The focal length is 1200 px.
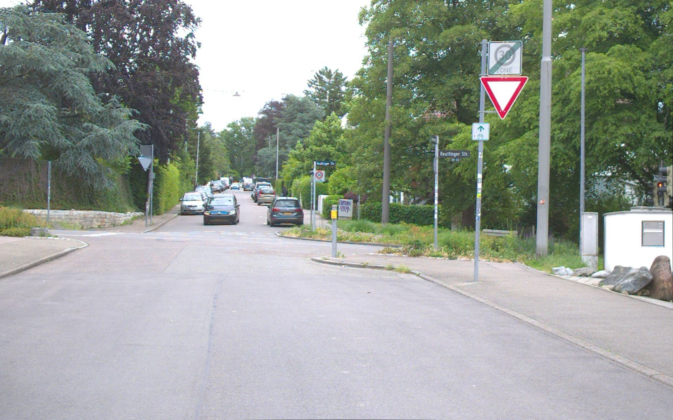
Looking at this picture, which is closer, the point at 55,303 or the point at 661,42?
the point at 55,303

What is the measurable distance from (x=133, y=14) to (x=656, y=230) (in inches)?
2056

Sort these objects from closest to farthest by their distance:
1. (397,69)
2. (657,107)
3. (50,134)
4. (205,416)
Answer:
(205,416), (657,107), (50,134), (397,69)

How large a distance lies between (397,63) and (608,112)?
1569cm

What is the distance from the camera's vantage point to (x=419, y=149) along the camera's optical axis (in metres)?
57.7

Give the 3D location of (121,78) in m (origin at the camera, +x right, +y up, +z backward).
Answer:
(-12.48, 7.43, -70.57)

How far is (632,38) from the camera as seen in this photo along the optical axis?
4622cm

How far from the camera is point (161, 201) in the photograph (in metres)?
78.5

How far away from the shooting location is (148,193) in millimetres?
78204

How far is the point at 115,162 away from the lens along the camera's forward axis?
6521 cm

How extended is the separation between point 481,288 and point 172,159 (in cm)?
5711

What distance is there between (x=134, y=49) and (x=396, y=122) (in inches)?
901

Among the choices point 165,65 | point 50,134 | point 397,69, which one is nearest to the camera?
point 50,134

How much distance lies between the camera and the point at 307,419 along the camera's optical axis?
26.6 feet

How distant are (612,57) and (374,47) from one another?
19.4 metres

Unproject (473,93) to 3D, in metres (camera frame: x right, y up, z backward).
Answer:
(6.84, 5.49, -59.00)

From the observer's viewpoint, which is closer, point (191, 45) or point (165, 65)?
point (191, 45)

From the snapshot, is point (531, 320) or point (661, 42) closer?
point (531, 320)

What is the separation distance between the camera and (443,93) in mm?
56161

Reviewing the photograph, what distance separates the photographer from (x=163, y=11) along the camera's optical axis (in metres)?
70.0

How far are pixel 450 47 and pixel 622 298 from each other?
3928 cm

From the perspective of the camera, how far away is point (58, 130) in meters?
53.8

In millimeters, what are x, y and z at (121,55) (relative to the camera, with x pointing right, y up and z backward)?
(-12687, 8927, -71614)
